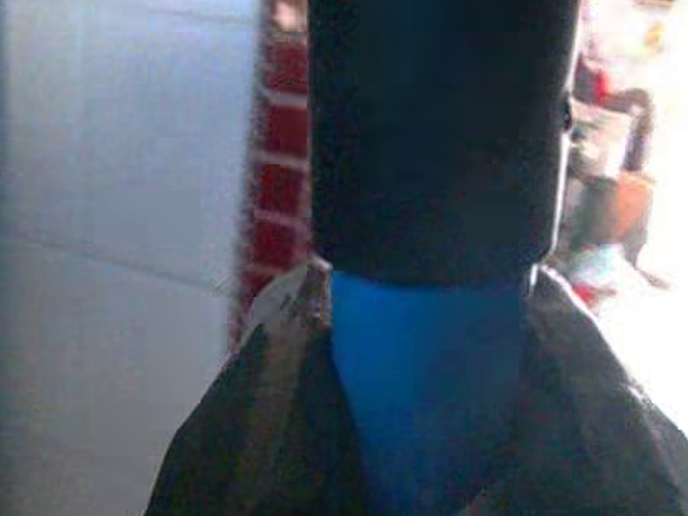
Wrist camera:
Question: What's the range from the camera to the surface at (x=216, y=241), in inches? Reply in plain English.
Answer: The surface at (x=216, y=241) sits 22.4 inches from the camera.

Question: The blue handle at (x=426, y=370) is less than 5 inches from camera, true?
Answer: Yes.

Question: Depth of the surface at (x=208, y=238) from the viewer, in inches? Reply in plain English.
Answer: Measured from the camera, the surface at (x=208, y=238) is 22.6 inches away.

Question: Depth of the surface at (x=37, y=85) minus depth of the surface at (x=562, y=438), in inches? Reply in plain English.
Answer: From the viewpoint, the surface at (x=37, y=85) is farther than the surface at (x=562, y=438) by approximately 21.9 inches.

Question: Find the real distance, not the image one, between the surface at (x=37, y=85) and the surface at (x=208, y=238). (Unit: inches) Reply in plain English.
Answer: The vector from the surface at (x=37, y=85) to the surface at (x=208, y=238) has a length of 8.6 inches.

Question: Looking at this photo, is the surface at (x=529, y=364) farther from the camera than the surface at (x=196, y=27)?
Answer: No.

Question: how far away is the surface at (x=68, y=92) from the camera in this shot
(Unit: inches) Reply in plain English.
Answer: Seen from the camera, the surface at (x=68, y=92) lies at a depth of 23.9 inches.

